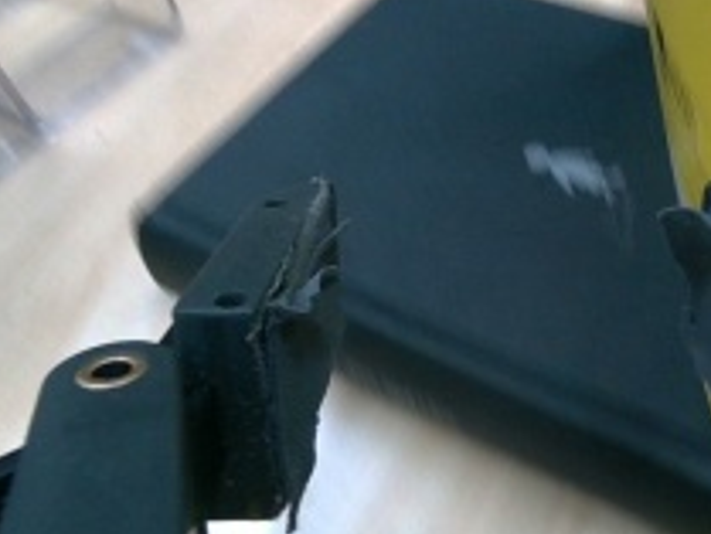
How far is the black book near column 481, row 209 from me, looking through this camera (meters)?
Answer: 0.19 meters
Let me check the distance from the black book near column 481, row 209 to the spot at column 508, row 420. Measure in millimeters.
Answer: 57 millimeters
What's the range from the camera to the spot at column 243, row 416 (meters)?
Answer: 0.08 meters
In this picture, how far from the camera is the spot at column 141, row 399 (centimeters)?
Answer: 7 centimeters
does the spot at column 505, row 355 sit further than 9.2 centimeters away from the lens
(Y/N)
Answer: Y
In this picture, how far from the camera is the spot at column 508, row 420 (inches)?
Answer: 7 inches
